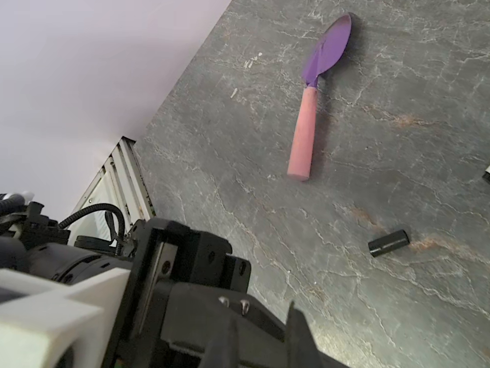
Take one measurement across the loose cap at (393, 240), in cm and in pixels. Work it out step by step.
Real span ≈ 3.5 cm
Edges: (369, 250), (408, 235)
Apparent span = √((408 - 369)² + (250 - 235)²) = 42 px
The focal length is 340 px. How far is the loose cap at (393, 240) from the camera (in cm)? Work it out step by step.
Depth = focal length × real span / apparent span = 340 × 3.5 / 42 = 28.3 cm
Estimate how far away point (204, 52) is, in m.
0.62
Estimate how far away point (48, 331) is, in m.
0.07
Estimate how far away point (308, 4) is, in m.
0.48
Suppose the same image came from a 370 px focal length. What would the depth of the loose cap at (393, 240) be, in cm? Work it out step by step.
Depth = focal length × real span / apparent span = 370 × 3.5 / 42 = 30.8 cm
